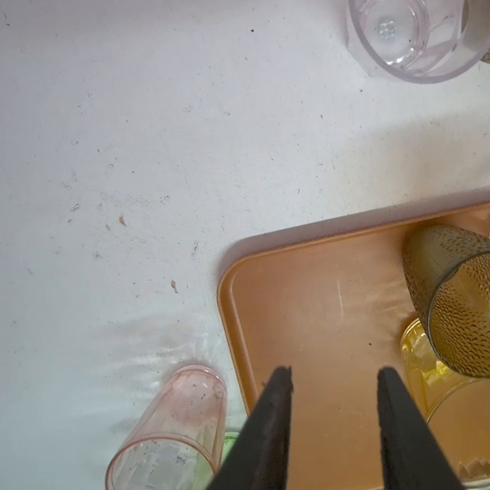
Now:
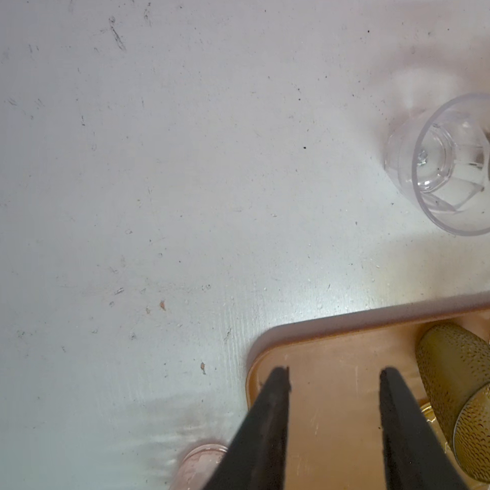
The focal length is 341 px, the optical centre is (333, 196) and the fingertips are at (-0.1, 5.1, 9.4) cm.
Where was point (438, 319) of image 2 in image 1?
[424, 219]
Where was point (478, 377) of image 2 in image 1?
[455, 257]
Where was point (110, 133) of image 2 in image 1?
[37, 31]
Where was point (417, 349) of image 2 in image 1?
[403, 256]
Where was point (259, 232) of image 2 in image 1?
[213, 133]
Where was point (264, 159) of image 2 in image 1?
[208, 47]
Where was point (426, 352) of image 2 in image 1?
[409, 253]
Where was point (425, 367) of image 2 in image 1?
[407, 267]
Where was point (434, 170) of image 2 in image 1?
[406, 43]
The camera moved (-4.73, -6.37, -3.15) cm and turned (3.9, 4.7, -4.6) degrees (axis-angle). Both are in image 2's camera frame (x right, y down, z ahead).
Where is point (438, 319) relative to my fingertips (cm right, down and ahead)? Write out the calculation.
In image 1: (424, 219)
Lens distortion: small, but non-square pixels can throw off triangulation
Depth by eye ≈ 31.2 cm
Right of the camera ≈ 9.6 cm
Down from the camera ≈ 10.5 cm
From the fingertips = (right, down, depth) − fingertips = (9.6, 10.5, 31.2) − (-0.1, 5.1, 9.4) = (9.7, 5.4, 21.8) cm
Between the fingers? no
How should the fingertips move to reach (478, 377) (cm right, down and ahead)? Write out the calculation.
In image 1: (455, 257)
Lens distortion: small, but non-square pixels can throw off triangulation
Depth by eye ≈ 23.3 cm
Right of the camera ≈ 9.9 cm
Down from the camera ≈ 11.5 cm
From the fingertips = (right, down, depth) − fingertips = (9.9, 11.5, 23.3) − (-0.1, 5.1, 9.4) = (10.0, 6.4, 13.9) cm
Between the fingers? no
